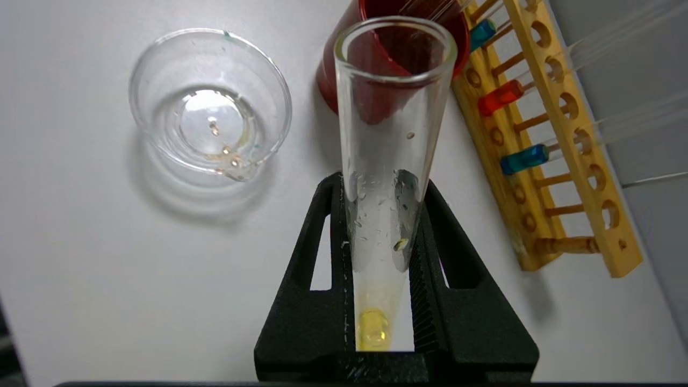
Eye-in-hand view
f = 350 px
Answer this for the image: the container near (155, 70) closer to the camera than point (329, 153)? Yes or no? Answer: yes
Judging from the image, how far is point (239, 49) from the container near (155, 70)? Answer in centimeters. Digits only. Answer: 6.0
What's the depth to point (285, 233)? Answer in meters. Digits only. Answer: 0.247
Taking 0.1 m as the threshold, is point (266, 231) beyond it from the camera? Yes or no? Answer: yes
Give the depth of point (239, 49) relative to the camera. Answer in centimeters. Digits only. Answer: 25.4
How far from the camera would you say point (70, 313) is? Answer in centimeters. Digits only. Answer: 18.7
